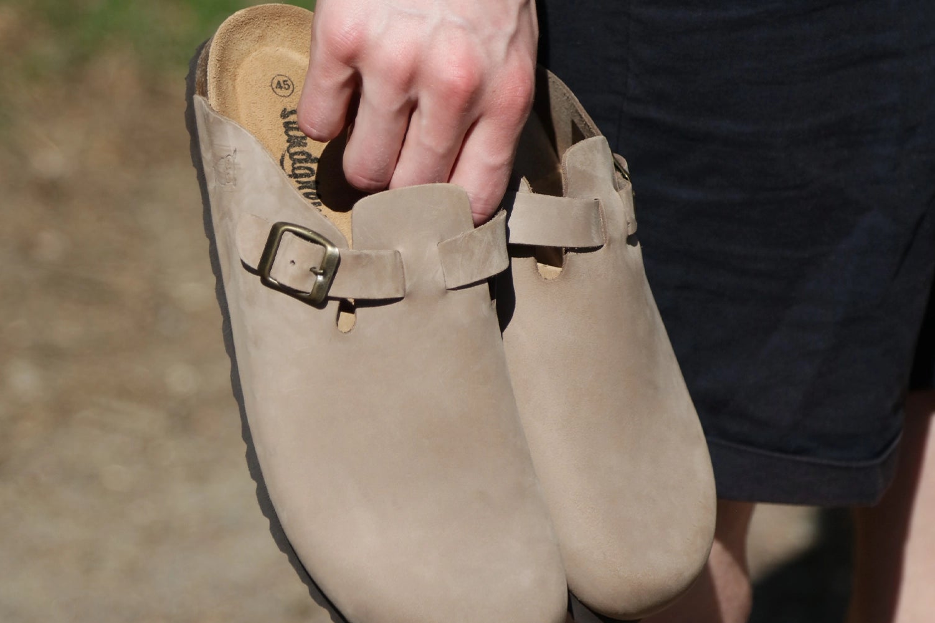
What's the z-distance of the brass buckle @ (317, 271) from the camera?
about 32.5 in
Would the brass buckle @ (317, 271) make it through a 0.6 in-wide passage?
no
